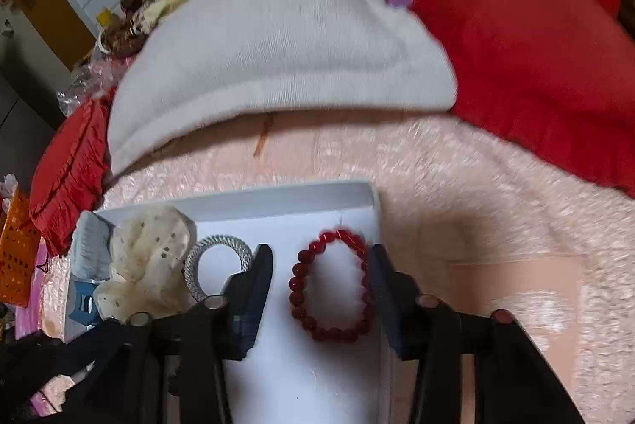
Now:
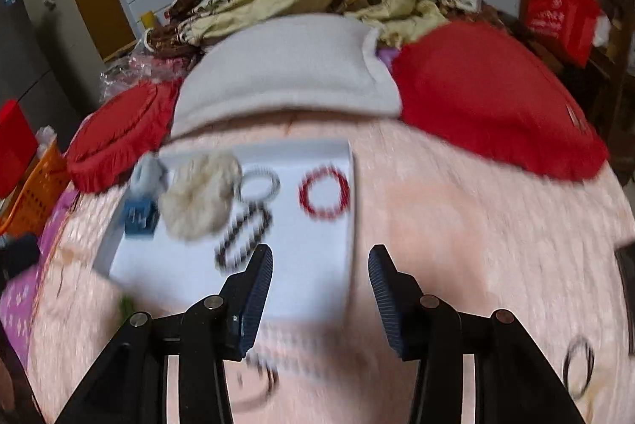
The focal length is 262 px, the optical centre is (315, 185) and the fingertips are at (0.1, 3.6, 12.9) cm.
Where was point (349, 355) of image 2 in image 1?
out of view
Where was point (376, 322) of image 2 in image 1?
out of view
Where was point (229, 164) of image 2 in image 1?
[172, 228]
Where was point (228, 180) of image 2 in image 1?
[173, 258]
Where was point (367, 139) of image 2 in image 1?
[400, 154]
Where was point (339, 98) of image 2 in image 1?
[337, 83]
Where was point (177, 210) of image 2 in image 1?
[118, 306]
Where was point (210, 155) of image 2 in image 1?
[145, 216]
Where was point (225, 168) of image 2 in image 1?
[167, 236]
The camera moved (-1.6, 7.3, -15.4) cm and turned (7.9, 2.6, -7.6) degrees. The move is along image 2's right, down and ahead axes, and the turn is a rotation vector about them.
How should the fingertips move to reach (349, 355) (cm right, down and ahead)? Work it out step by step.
Match in image 1: out of view, so can't triangulate
Estimated depth ≈ 18.5 cm
Right of the camera ≈ 2.8 cm
Down from the camera ≈ 14.2 cm
Offset = (right, down, depth) − fingertips = (2.8, 14.2, 18.5) − (0.1, 3.6, 12.9) = (2.7, 10.6, 5.6) cm
Would the fingertips close on that exact spot? no
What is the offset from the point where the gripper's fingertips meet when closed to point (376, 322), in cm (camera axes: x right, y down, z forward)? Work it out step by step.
Match in image 1: out of view, so can't triangulate
Estimated depth ≈ 20.0 cm
Right of the camera ≈ 5.2 cm
Down from the camera ≈ 11.8 cm
Offset = (right, down, depth) − fingertips = (5.2, 11.8, 20.0) − (0.1, 3.6, 12.9) = (5.1, 8.2, 7.1) cm
Would the fingertips close on that exact spot? no
